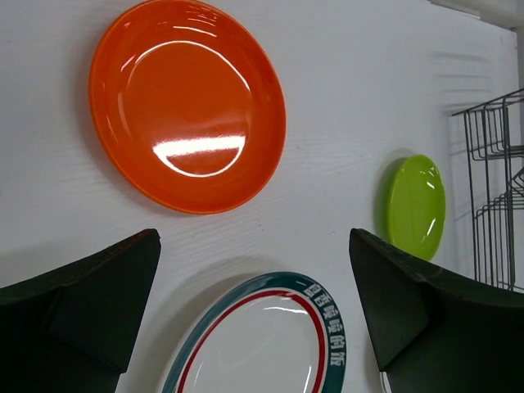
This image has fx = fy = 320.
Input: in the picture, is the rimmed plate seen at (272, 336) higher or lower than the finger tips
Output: Lower
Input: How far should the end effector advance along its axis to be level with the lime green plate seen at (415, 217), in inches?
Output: 7.0 inches
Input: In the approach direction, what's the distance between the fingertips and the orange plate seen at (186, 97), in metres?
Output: 0.125 metres
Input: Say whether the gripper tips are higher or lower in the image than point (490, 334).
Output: Higher
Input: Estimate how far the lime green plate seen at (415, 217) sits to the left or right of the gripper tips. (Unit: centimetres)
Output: Right: 21.5 centimetres
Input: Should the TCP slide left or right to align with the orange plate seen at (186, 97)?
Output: Left
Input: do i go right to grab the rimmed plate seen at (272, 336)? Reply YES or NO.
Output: YES
